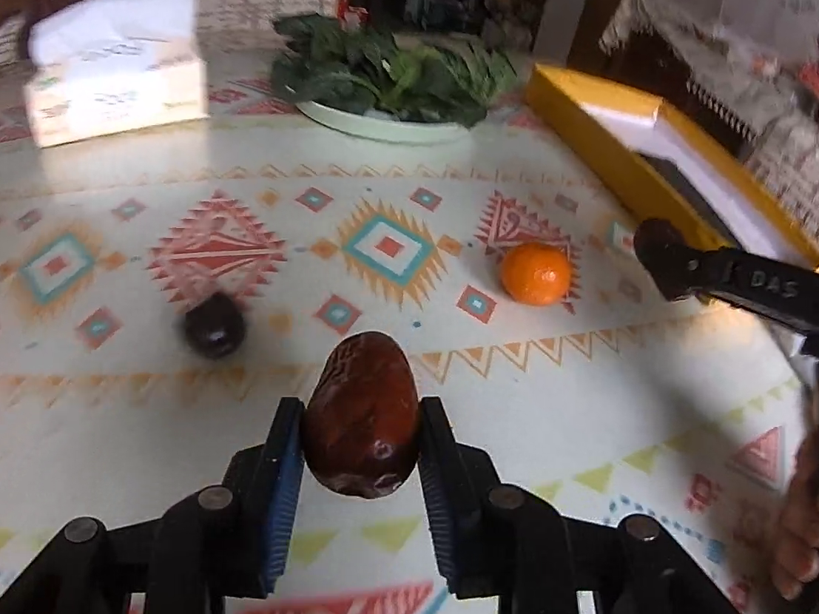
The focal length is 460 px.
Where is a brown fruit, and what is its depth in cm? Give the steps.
Location: (361, 416)
Edge pixels: (304, 415), (417, 415)
Size in pixels = 417 − 304 = 113 px
Actual size ≈ 2.7 cm
Depth = focal length × actual size / size in pixels = 460 × 2.7 / 113 = 11.0 cm
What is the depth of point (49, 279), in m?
0.197
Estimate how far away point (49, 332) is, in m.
0.176
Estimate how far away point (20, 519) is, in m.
0.118
